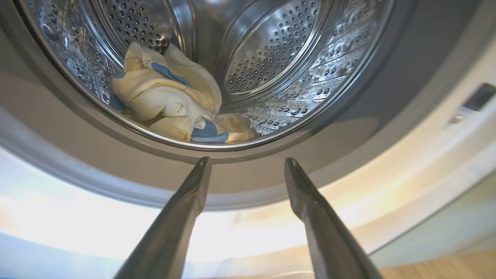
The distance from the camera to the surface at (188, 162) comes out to 23.4 centimeters.
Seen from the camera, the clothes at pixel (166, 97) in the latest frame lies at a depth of 30.0 centimeters.
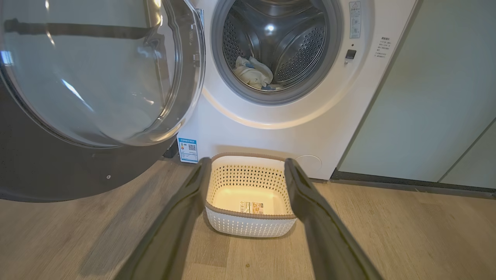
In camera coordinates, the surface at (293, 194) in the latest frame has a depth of 8.3 centimeters.
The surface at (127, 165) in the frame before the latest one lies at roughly 17.9 centimeters from the camera.
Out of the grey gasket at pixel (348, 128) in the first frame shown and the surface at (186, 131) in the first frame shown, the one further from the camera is the surface at (186, 131) in the first frame shown.
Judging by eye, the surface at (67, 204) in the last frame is 60.9 centimeters from the camera.
